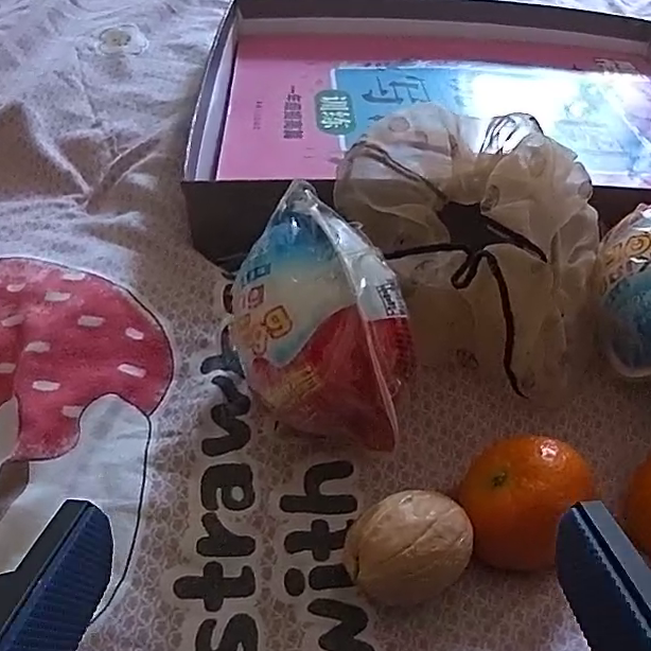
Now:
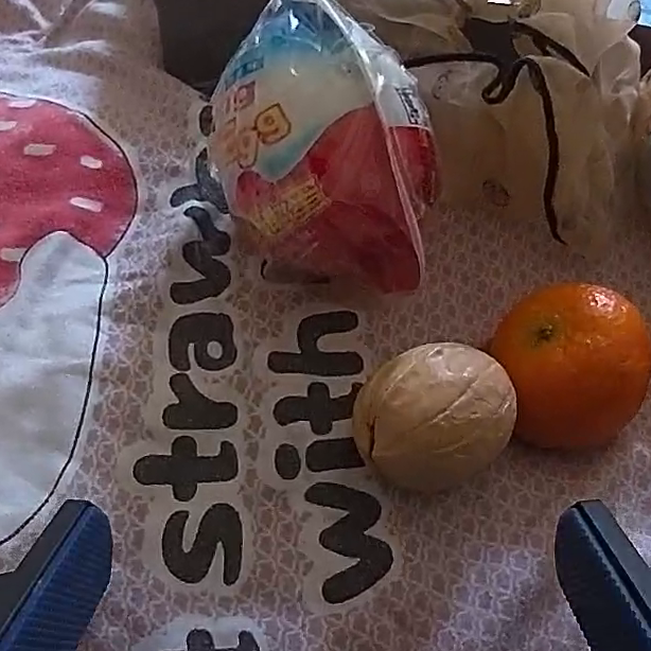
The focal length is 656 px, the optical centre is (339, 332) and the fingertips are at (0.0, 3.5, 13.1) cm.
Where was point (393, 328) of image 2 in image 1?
[382, 473]
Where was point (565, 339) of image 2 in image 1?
[514, 485]
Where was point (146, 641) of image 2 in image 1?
out of view
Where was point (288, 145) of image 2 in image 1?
[290, 340]
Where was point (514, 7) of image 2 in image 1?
[480, 197]
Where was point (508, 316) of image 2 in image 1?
[476, 462]
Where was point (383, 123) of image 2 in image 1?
[363, 320]
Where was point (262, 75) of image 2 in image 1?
[269, 280]
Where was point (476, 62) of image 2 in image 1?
[447, 250]
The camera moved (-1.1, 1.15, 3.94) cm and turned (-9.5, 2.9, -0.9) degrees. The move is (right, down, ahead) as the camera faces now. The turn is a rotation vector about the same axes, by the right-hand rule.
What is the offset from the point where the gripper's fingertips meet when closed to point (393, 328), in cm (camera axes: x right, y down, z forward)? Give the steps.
In image 1: (382, 473)
Lens distortion: small
Corrected for the turn = (382, 473) rotated by (9.5, -2.9, 0.9) degrees = (347, 362)
Disparity in x = 347 - 393 = -46 px
Pixels from centre = 347 - 339 = 8 px
Depth = (focal length * move right - pixels from centre * move ahead) / disparity = (656 * (-1.1) - 8 * 3.94) / (-46) = (-721.6 - 31.52) / (-46) = -753.12 / (-46) = 16.4 cm
Right of the camera = (x - centre x) * depth / focal length = (393 - 339) * 16.4 / 656 = 1.3 cm
Down from the camera = (y - centre y) * depth / focal length = (328 - 332) * 16.4 / 656 = -0.1 cm
From the fingertips = (right, down, depth) - fingertips = (1.3, -0.1, 16.4) - (0.0, 3.5, 13.1) = (1.3, -3.6, 3.3) cm
Between the fingers? no
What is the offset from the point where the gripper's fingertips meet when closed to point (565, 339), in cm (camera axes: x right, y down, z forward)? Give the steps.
In image 1: (514, 485)
Lens distortion: small
Corrected for the turn = (514, 485) rotated by (9.5, -2.9, 0.9) degrees = (474, 375)
Disparity in x = 474 - 565 = -91 px
Pixels from centre = 474 - 339 = 135 px
Depth = (focal length * move right - pixels from centre * move ahead) / disparity = (656 * (-1.1) - 135 * 3.94) / (-91) = (-721.6 - 531.9) / (-91) = -1253.5 / (-91) = 13.8 cm
Right of the camera ~ 4.9 cm
Down from the camera ~ 0.1 cm
From the fingertips = (right, down, depth) - fingertips = (4.9, 0.1, 13.8) - (0.0, 3.5, 13.1) = (4.9, -3.4, 0.7) cm
Between the fingers? no
